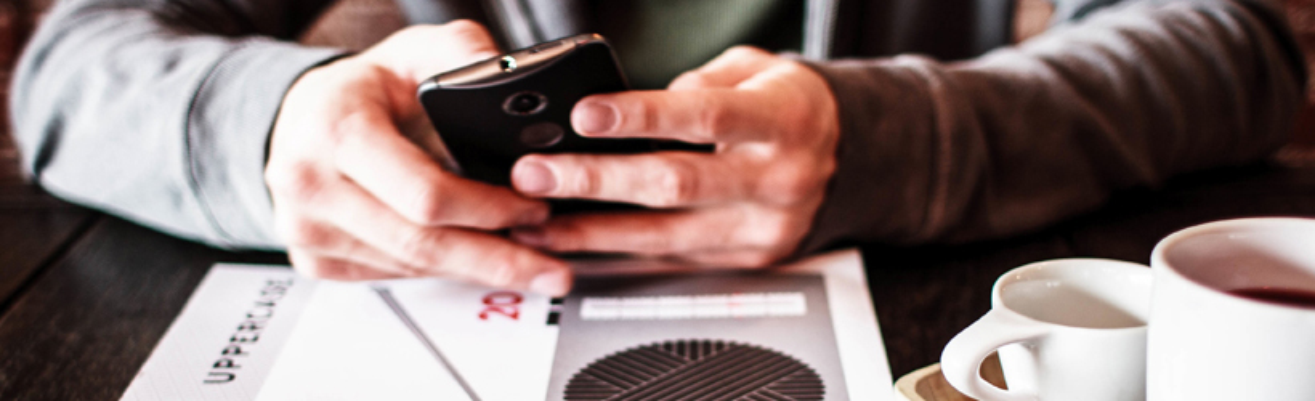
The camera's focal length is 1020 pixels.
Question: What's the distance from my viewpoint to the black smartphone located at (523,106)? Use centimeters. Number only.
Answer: 36.8

